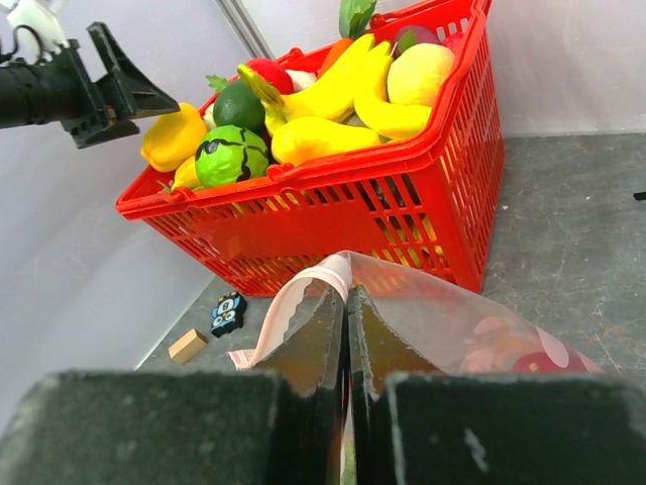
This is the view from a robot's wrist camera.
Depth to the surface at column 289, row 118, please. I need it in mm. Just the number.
489

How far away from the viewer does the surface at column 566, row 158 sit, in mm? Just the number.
566

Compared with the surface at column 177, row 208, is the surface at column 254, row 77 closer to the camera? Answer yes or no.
yes

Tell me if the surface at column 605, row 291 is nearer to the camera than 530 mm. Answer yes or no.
yes

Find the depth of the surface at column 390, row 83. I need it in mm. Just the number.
452

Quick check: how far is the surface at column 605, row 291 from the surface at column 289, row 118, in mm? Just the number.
377

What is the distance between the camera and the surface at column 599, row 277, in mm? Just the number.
430

